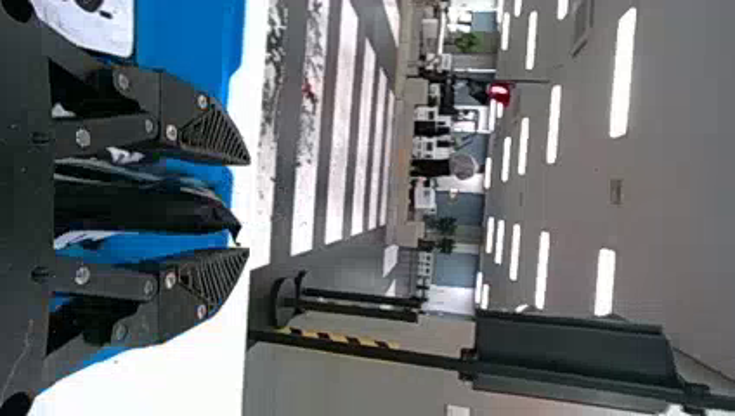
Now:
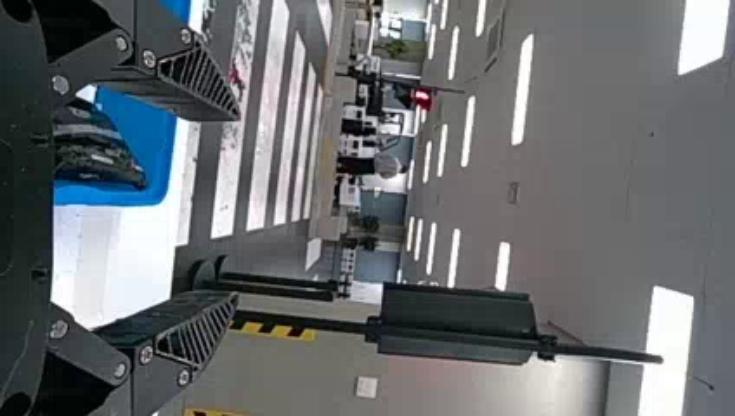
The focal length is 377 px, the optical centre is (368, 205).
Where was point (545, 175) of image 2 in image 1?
[659, 171]
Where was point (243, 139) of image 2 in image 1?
[318, 152]
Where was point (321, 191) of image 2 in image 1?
[396, 196]
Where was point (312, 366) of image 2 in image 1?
[398, 391]
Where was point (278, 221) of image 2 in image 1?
[355, 230]
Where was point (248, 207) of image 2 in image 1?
[326, 220]
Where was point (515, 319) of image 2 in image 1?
[648, 361]
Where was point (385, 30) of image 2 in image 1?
[454, 25]
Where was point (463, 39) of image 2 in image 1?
[543, 23]
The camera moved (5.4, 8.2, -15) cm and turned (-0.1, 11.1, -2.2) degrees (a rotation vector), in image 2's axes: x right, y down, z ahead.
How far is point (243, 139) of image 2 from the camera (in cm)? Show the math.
Match in image 1: (318, 152)
Lens distortion: small
Corrected for the turn = (318, 152) rotated by (0.1, -11.1, 2.2) degrees = (243, 145)
Shift in y = 145 - 139 = 6 px, too small to triangulate
Estimated depth ≈ 285.2 cm
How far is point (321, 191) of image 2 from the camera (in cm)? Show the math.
Match in image 1: (396, 196)
Lens distortion: small
Corrected for the turn = (396, 196) rotated by (0.1, -11.1, 2.2) degrees = (323, 195)
Shift in y = 195 - 191 = 4 px, too small to triangulate
Estimated depth ≈ 652.9 cm
